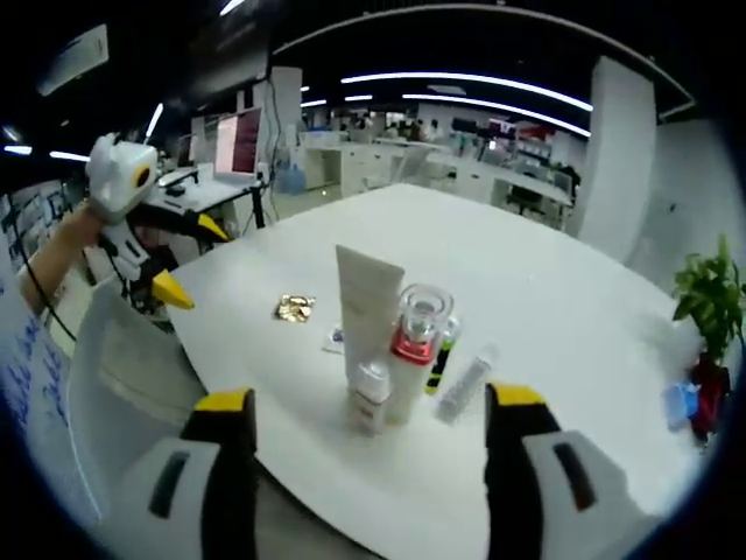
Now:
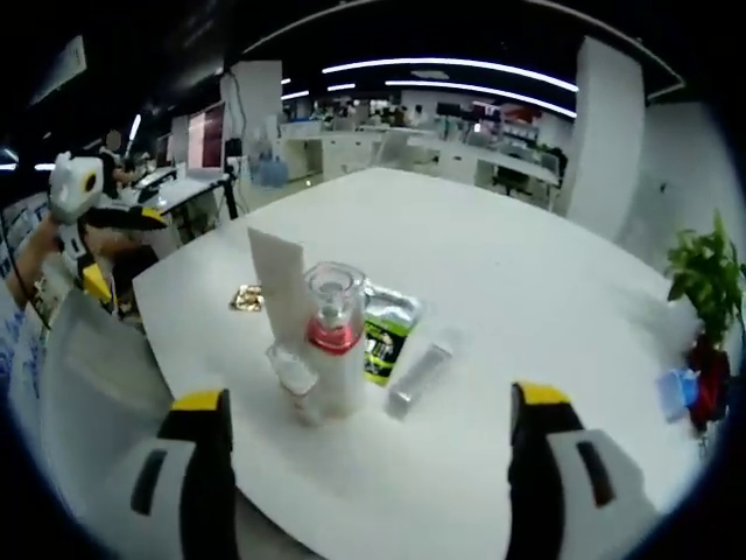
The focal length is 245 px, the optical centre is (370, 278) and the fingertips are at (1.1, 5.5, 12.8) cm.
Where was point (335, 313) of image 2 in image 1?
[423, 329]
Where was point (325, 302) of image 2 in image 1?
[419, 319]
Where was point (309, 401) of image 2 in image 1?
[380, 409]
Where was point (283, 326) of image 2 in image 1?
[369, 339]
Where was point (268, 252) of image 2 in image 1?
[360, 270]
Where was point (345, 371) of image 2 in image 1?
[420, 381]
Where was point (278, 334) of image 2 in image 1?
[361, 346]
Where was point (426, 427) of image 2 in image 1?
[473, 432]
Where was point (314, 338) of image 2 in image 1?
[400, 351]
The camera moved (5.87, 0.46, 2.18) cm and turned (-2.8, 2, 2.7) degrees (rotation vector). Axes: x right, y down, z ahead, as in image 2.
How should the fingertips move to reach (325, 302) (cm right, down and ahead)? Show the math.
Match in image 1: (419, 319)
Lens distortion: small
Corrected for the turn = (419, 319) rotated by (2.8, -2, -2.7) degrees = (411, 304)
Parallax in x = 411 − 325 = 86 px
Pixels from centre = 411 − 370 = 41 px
Depth = (focal length × move right − pixels from centre × move ahead) / parallax = (245 × 5.87 − 41 × 2.18) / 86 = (1438.15 − 89.38) / 86 = 1348.77 / 86 = 15.7 cm
Right of the camera = (x − centre x) × depth / focal length = (325 − 370) × 15.7 / 245 = -2.9 cm
Down from the camera = (y − centre y) × depth / focal length = (302 − 278) × 15.7 / 245 = 1.5 cm
Offset = (right, down, depth) − fingertips = (-2.9, 1.5, 15.7) − (1.1, 5.5, 12.8) = (-4.0, -4.0, 2.9) cm
If I closed now, would that point be between the fingertips? no
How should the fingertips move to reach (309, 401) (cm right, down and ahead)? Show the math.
Match in image 1: (380, 409)
Lens distortion: too large to triangulate
Depth by eye ≈ 17.7 cm
Right of the camera ≈ -4.9 cm
Down from the camera ≈ 10.0 cm
Offset = (right, down, depth) − fingertips = (-4.9, 10.0, 17.7) − (1.1, 5.5, 12.8) = (-6.0, 4.5, 4.9) cm
If I closed now, would that point be between the fingertips? no
